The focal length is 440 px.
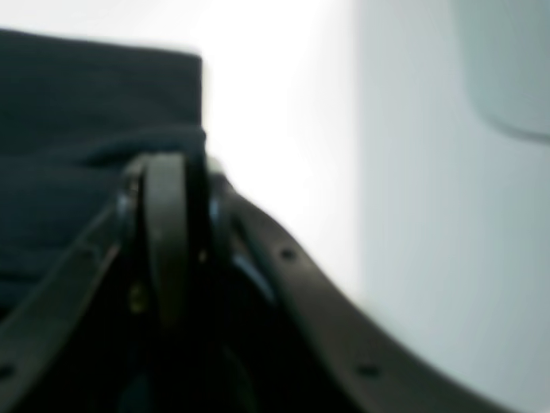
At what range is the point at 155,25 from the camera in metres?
0.239

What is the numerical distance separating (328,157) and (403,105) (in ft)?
0.199

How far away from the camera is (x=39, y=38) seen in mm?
204

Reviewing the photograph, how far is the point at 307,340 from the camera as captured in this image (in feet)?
0.211

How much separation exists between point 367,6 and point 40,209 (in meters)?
0.233

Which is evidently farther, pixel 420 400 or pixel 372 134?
pixel 372 134

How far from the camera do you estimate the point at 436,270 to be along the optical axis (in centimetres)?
22.6

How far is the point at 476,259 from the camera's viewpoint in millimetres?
235

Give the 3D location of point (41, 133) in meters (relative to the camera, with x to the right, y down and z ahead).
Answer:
(-0.103, -0.033, 0.178)

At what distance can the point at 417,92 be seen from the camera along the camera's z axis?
271 millimetres

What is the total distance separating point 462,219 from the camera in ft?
0.797

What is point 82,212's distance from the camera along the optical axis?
0.164m

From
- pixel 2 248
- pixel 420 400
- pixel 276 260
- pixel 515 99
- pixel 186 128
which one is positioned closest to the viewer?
pixel 420 400

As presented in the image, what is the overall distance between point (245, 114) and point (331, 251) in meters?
0.082

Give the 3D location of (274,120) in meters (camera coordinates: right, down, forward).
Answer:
(-0.002, -0.045, 0.235)

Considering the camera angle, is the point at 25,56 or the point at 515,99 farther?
the point at 515,99

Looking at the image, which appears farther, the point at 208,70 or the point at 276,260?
the point at 208,70

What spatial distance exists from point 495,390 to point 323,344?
7.11 inches

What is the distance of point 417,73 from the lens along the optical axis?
10.92 inches

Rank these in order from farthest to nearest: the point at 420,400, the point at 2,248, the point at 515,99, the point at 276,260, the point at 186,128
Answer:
1. the point at 515,99
2. the point at 186,128
3. the point at 2,248
4. the point at 276,260
5. the point at 420,400

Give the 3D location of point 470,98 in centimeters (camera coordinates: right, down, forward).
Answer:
(11.0, -6.2, 28.1)

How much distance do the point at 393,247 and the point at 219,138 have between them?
0.100 meters

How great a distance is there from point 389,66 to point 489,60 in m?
0.069
